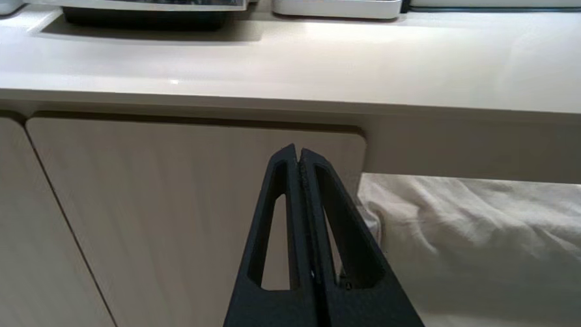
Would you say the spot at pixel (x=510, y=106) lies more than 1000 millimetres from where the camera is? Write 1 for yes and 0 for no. 0
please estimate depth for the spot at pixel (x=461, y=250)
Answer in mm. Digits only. 792
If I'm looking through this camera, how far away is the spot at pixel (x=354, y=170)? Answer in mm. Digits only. 513
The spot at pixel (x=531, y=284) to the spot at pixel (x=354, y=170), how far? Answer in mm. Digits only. 514
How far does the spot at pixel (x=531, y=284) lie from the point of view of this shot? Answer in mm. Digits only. 800
